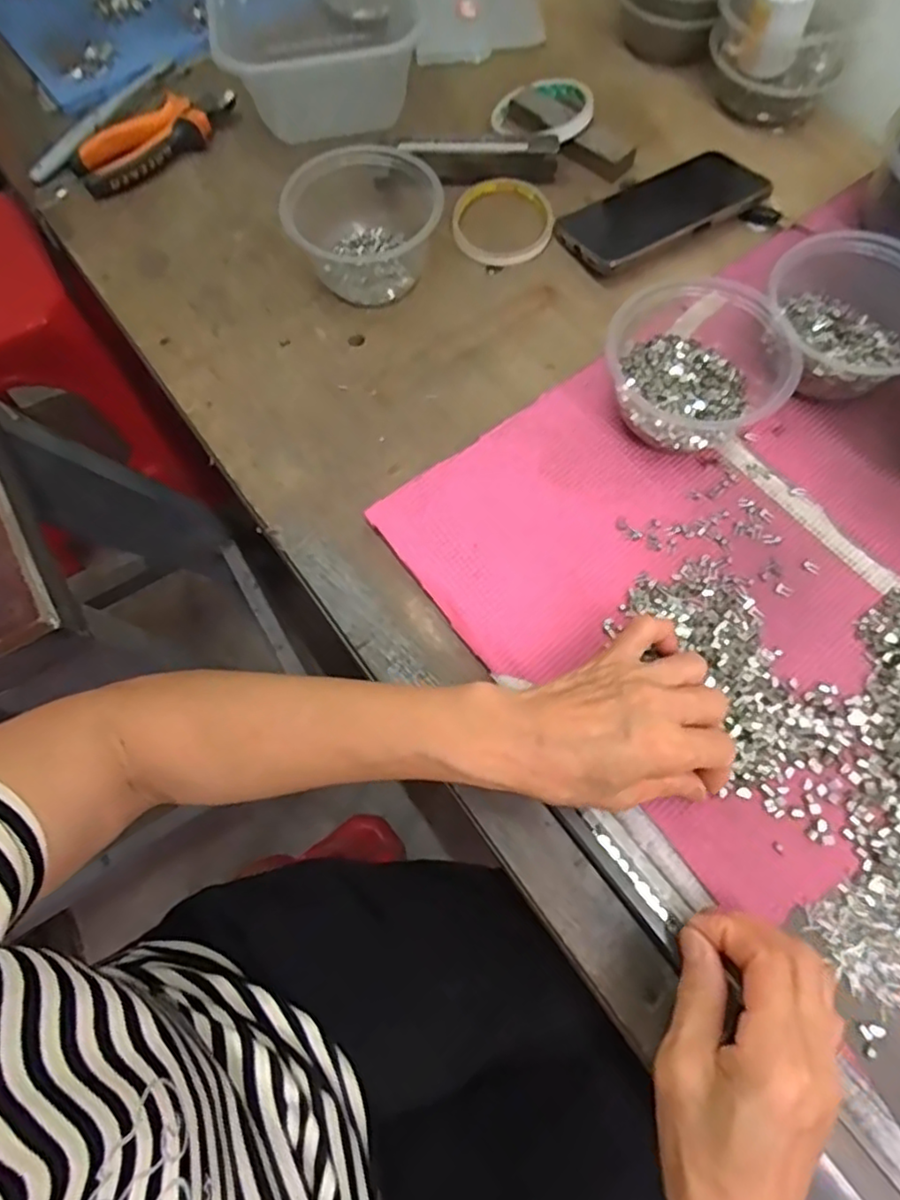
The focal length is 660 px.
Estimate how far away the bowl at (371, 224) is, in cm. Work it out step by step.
Edge pixels: (278, 209), (443, 208)
Actual size across the line of sight ≈ 12.7 cm
Size in the image = √((443 − 278)² + (209 − 208)²) = 165 px
Distance from the camera = focal length × actual size / size in the image = 660 × 12.7 / 165 = 50.8 cm
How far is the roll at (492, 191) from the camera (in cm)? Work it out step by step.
Edge pixels: (451, 222), (554, 222)
Actual size across the line of sight ≈ 8.5 cm
Size in the image = 554 − 451 = 103 px
Distance from the camera = focal length × actual size / size in the image = 660 × 8.5 / 103 = 54.5 cm
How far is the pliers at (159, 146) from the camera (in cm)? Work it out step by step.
Edge pixels: (79, 176), (234, 92)
Actual size across the line of sight ≈ 15.4 cm
Size in the image = √((234 − 79)² + (176 − 92)²) = 176 px
Distance from the camera = focal length × actual size / size in the image = 660 × 15.4 / 176 = 57.8 cm
